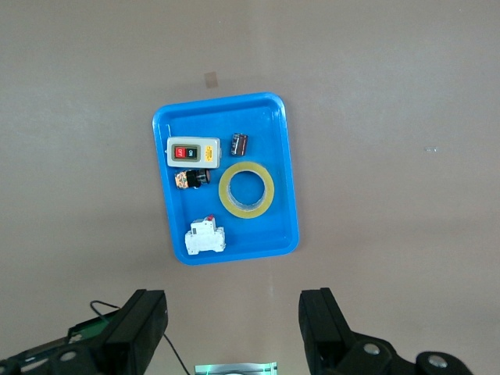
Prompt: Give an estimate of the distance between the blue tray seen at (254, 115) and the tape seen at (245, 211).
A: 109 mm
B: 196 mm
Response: B

